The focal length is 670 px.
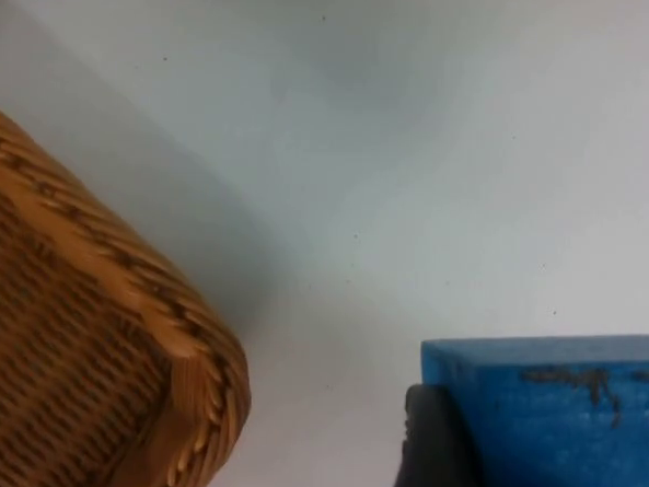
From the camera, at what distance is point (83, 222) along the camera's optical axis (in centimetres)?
23.0

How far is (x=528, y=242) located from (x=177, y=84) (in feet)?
0.547

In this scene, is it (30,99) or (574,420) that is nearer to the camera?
(574,420)

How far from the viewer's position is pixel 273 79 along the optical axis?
29.6cm

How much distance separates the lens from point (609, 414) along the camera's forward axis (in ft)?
0.304

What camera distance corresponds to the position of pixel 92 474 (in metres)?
0.275

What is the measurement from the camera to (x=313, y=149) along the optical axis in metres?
0.293

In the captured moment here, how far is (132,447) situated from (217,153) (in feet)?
0.416

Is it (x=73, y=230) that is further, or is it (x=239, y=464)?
(x=239, y=464)

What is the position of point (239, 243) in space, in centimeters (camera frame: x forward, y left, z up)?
(29.1, 3.7, 0.0)

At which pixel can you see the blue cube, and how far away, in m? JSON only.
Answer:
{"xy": [552, 410], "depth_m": 0.094}

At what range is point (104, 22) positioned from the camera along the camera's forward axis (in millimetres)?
302

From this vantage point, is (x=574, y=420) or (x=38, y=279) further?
(x=38, y=279)

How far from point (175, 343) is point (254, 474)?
0.277ft

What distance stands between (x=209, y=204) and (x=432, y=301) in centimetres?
10.5

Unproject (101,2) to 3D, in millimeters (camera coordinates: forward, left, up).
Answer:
(303, 99, 107)

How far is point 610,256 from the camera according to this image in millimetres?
283

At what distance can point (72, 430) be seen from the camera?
27.7 centimetres
